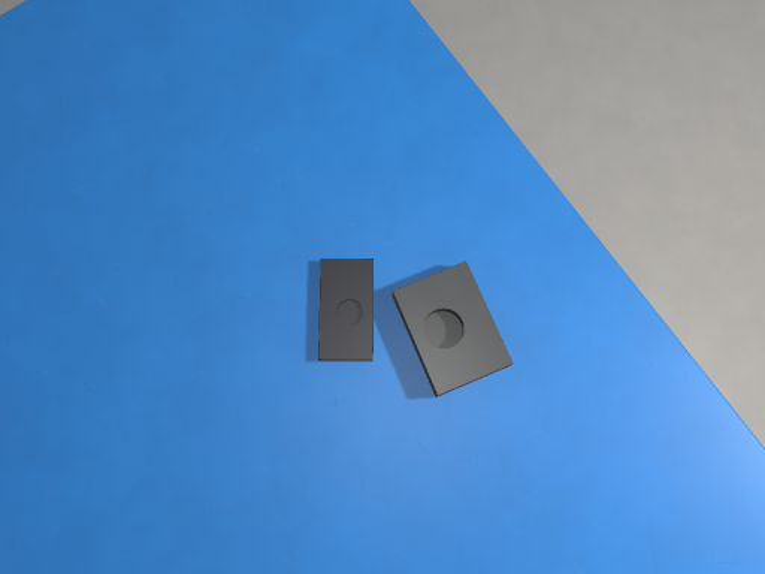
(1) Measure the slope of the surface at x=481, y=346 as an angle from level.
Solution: 0°
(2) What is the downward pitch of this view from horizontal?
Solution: 78°
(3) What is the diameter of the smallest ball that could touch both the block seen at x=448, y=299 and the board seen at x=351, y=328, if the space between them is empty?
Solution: 0.016 meters
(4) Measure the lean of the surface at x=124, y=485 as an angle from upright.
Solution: 90°
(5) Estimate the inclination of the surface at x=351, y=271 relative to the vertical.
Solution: 90°
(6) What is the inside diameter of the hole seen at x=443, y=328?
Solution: 0.034 meters
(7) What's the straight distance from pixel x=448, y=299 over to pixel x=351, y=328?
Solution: 0.086 meters
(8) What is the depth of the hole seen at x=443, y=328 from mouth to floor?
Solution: 0.013 meters
